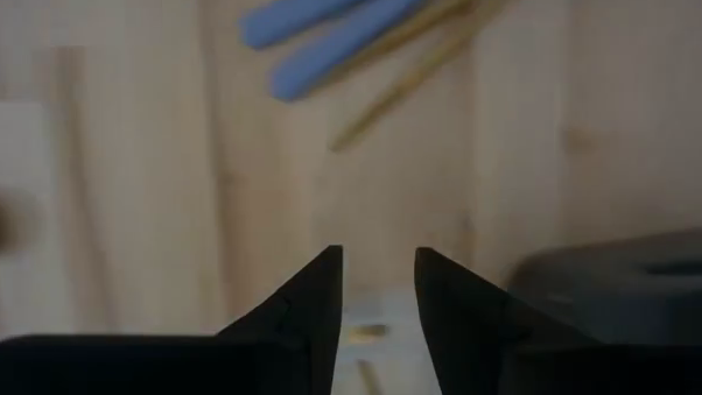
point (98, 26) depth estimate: 20.1 cm
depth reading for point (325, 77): 19.9 cm
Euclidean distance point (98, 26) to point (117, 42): 1.3 cm
